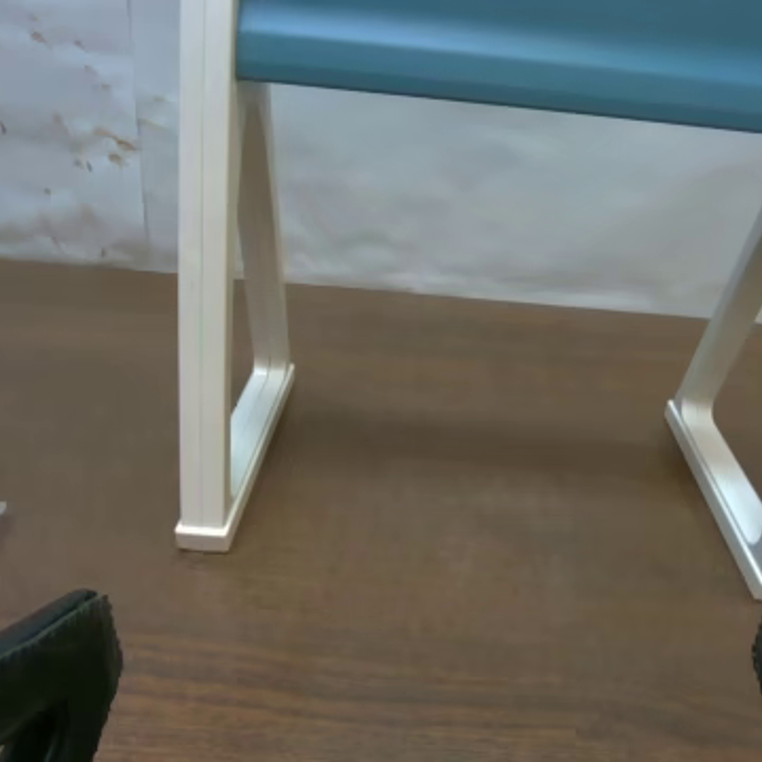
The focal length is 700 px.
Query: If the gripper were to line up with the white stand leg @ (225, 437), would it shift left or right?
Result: left
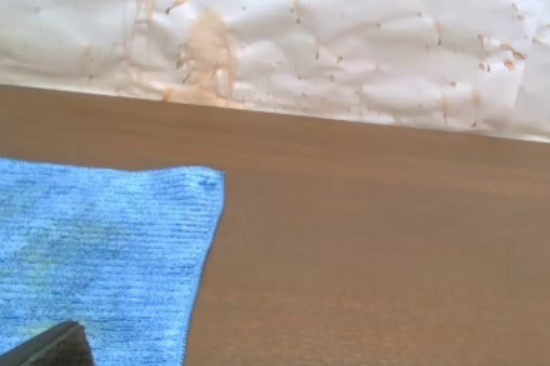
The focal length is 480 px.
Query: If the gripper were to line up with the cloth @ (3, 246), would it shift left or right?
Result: left
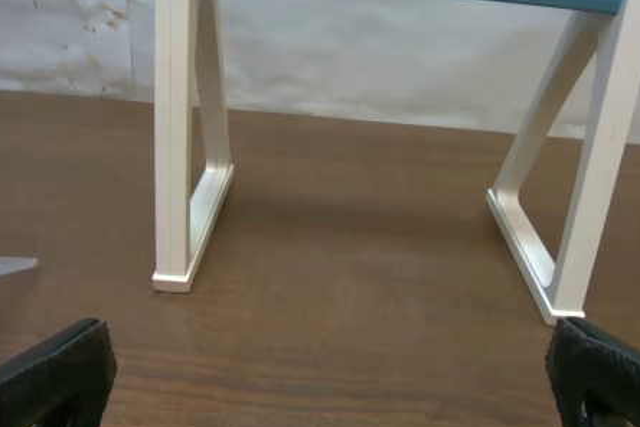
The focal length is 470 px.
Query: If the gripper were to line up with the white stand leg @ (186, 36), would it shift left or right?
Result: left
